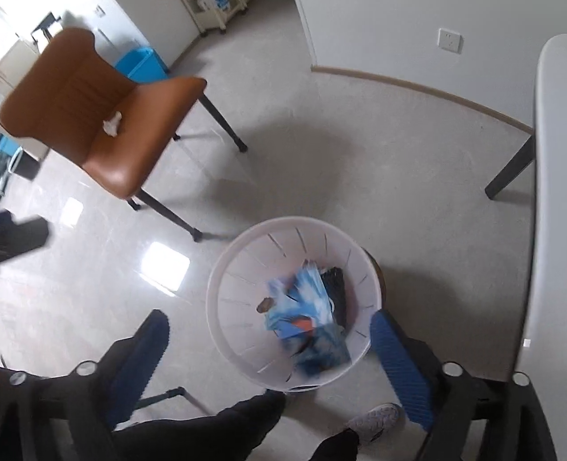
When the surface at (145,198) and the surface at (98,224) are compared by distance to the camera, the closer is the surface at (145,198).
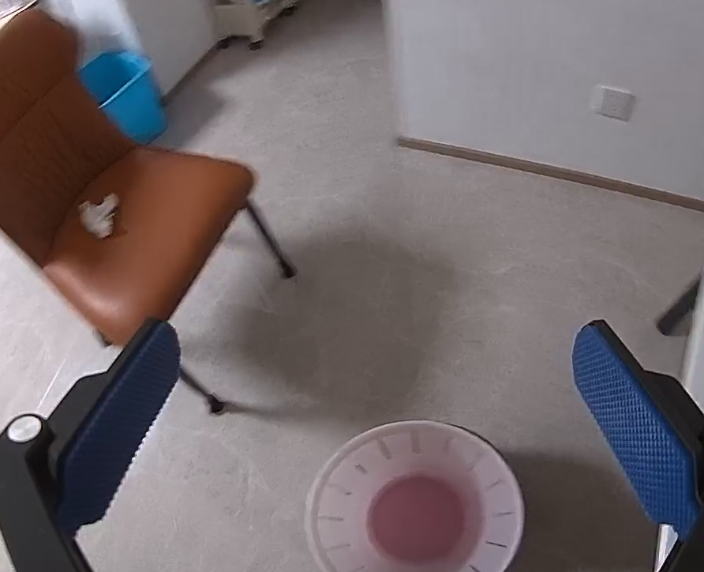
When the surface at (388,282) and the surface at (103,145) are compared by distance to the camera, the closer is the surface at (103,145).
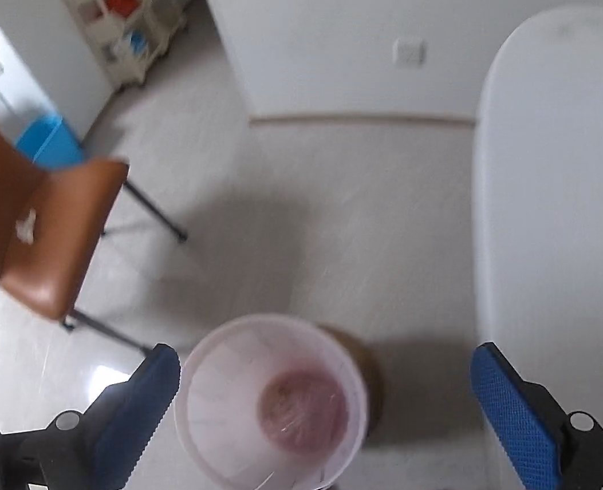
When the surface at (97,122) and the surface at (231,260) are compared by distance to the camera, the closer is the surface at (231,260).
